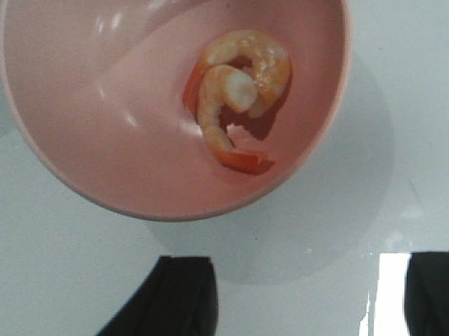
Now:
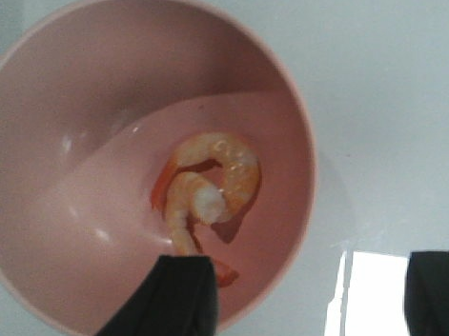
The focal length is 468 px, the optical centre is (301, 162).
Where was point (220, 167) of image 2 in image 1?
[250, 64]
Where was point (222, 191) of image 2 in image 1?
[254, 83]
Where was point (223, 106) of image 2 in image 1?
[253, 2]
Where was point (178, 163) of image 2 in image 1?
[208, 60]
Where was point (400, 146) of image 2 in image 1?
[433, 42]
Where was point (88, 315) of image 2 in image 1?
[125, 190]
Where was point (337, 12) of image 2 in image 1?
out of view
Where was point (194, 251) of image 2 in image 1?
[227, 143]
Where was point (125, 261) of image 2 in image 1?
[159, 156]
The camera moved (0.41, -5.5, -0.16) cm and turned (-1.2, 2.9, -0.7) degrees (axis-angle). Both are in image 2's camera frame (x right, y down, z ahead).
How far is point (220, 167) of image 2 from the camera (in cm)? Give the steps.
Match in image 1: (250, 64)
Lens distortion: small
Without the rotation = (250, 64) rotated by (1.2, -2.9, 0.7) degrees = (227, 52)
Disparity in y = 52 - 167 = -115 px
Pixels from centre = 52 - 162 = -110 px
Depth = (focal length * move down - pixels from centre * move ahead) / disparity = (468 * (-5.5) - (-110) * (-0.16)) / (-115) = (-2574 - 17.6) / (-115) = -2591.6 / (-115) = 22.5 cm
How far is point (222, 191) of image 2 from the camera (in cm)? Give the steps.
Match in image 1: (254, 83)
Lens distortion: small
Without the rotation = (254, 83) rotated by (1.2, -2.9, 0.7) degrees = (231, 72)
Disparity in y = 72 - 191 = -119 px
Pixels from centre = 72 - 162 = -90 px
Depth = (focal length * move down - pixels from centre * move ahead) / disparity = (468 * (-5.5) - (-90) * (-0.16)) / (-119) = (-2574 - 14.4) / (-119) = -2588.4 / (-119) = 21.8 cm
